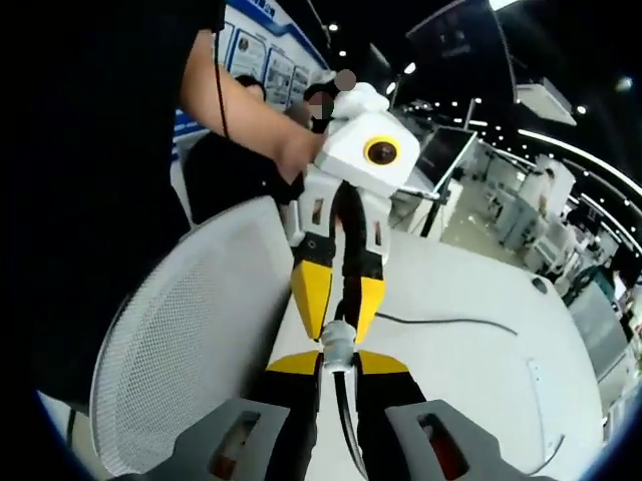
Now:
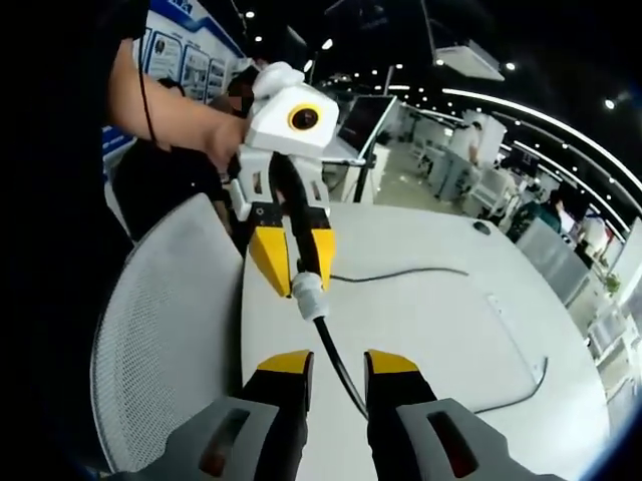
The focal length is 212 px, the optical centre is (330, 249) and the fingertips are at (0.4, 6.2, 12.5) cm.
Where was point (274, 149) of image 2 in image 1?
[343, 178]
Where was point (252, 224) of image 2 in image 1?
[300, 256]
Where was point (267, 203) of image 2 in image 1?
[321, 237]
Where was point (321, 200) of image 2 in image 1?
[380, 246]
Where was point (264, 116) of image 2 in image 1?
[338, 140]
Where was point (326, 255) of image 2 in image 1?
[370, 304]
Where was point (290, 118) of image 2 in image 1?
[366, 148]
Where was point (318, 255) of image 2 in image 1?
[361, 304]
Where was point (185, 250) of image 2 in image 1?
[239, 248]
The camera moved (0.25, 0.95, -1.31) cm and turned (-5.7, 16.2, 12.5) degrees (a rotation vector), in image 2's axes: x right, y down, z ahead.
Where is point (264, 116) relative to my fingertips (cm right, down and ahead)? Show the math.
Match in image 1: (338, 140)
Lens distortion: too large to triangulate
Depth ≈ 13.5 cm
Right of the camera ≈ -5.1 cm
Down from the camera ≈ -10.3 cm
Offset = (right, down, depth) − fingertips = (-5.1, -10.3, 13.5) − (0.4, 6.2, 12.5) = (-5.5, -16.5, 1.0) cm
Would the fingertips close on that exact spot? no
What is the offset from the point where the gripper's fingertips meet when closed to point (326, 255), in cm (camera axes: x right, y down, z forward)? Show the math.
Match in image 1: (370, 304)
Lens distortion: too large to triangulate
Depth ≈ 16.0 cm
Right of the camera = (x − centre x) × depth ÷ focal length = (326 − 330) × 16.0 ÷ 212 = -0.3 cm
Down from the camera = (y − centre y) × depth ÷ focal length = (255 − 249) × 16.0 ÷ 212 = 0.5 cm
Offset = (right, down, depth) − fingertips = (-0.3, 0.5, 16.0) − (0.4, 6.2, 12.5) = (-0.7, -5.7, 3.5) cm
Would the fingertips close on that exact spot? no
